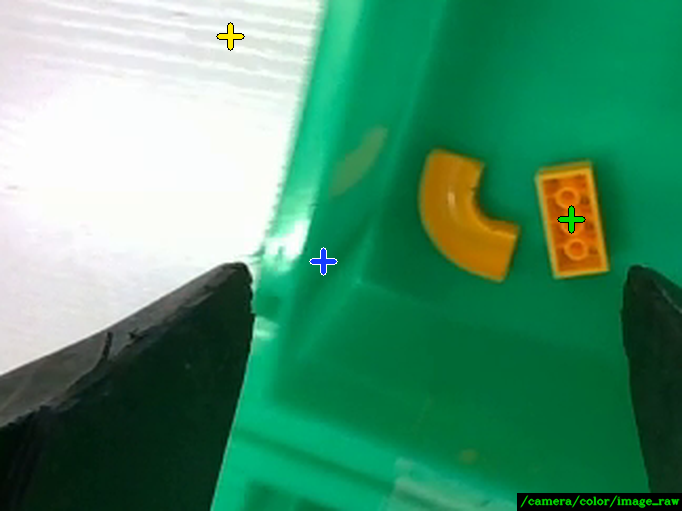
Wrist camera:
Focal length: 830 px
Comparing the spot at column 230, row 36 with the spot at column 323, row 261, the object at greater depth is the spot at column 230, row 36.
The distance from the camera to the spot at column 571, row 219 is twenty-four centimetres.
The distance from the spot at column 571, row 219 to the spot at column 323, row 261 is eight centimetres.
